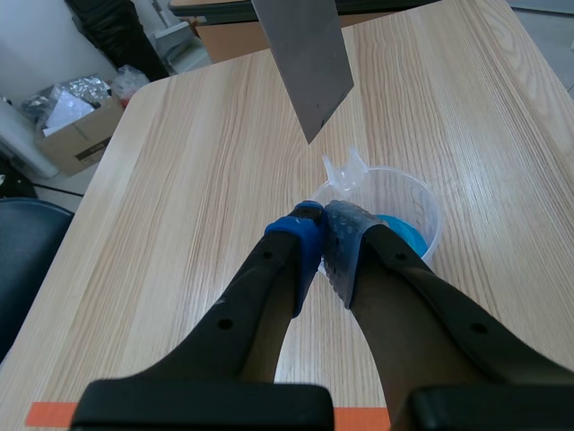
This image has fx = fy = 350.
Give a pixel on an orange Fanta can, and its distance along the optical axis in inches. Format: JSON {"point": null, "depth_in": null}
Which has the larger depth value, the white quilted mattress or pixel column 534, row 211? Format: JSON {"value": null}
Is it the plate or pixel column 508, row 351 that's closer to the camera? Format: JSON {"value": "pixel column 508, row 351"}
